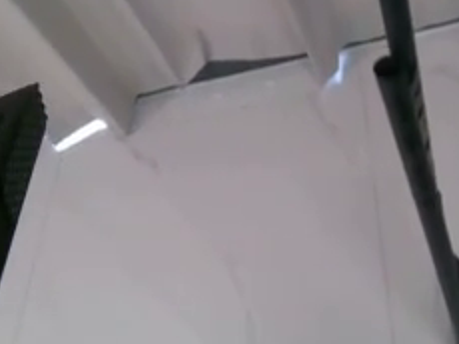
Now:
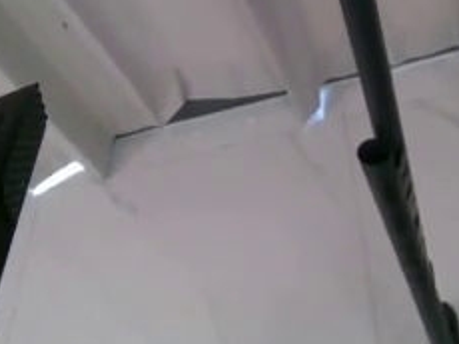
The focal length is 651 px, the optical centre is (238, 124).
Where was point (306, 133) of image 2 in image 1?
[324, 95]
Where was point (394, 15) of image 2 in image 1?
out of view
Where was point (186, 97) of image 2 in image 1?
[207, 57]
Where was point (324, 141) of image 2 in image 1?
[341, 102]
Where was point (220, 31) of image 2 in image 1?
out of view
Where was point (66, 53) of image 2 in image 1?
[94, 10]
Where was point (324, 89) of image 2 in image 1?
[343, 52]
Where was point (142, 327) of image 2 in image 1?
[160, 274]
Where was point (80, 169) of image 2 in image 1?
[103, 126]
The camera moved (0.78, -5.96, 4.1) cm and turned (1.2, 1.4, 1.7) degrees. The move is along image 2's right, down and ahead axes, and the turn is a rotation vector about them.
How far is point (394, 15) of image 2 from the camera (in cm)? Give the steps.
Match in image 1: out of view, so can't triangulate
Depth ≈ 137.5 cm
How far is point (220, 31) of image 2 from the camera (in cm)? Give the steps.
Match in image 1: out of view, so can't triangulate
Depth ≈ 140.2 cm
